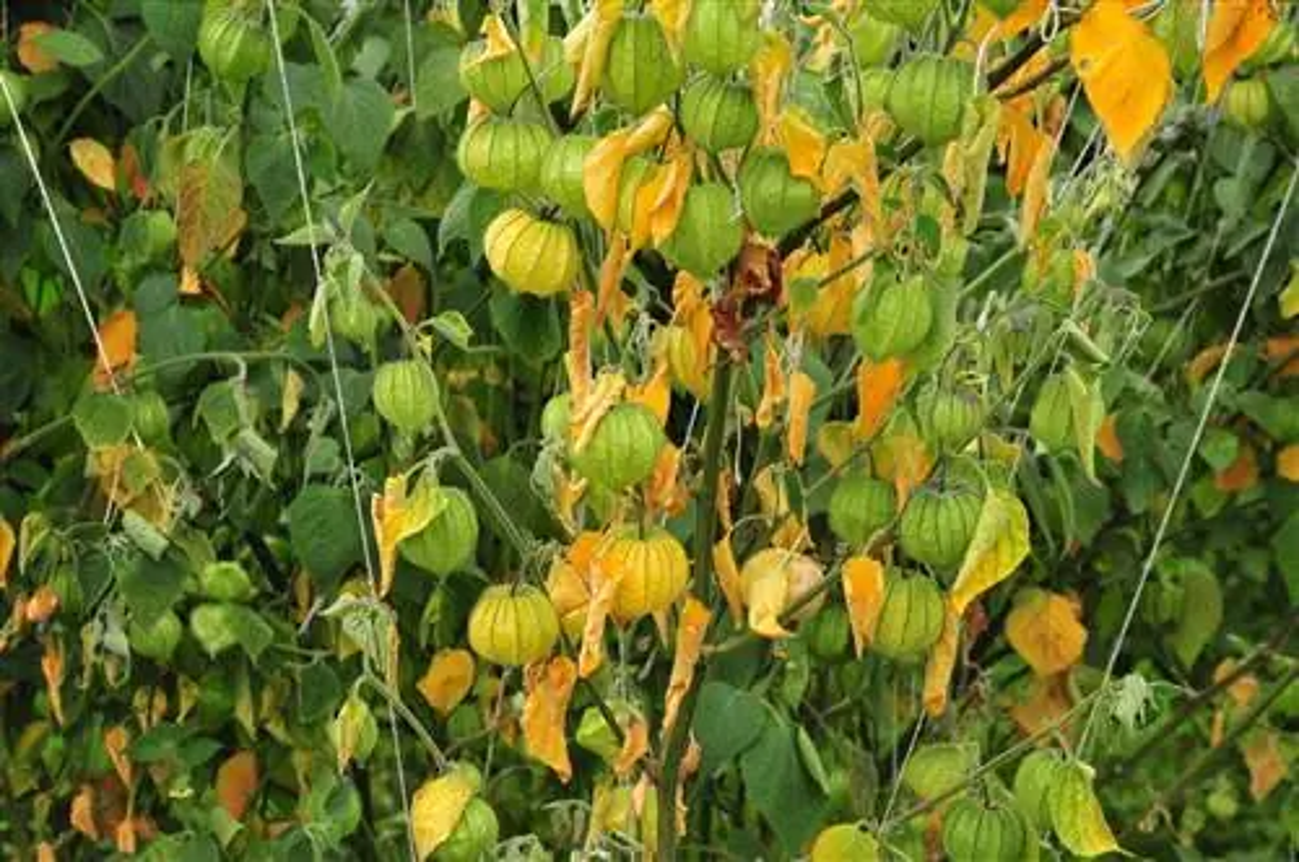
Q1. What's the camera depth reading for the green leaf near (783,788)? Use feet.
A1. 6.7 ft.

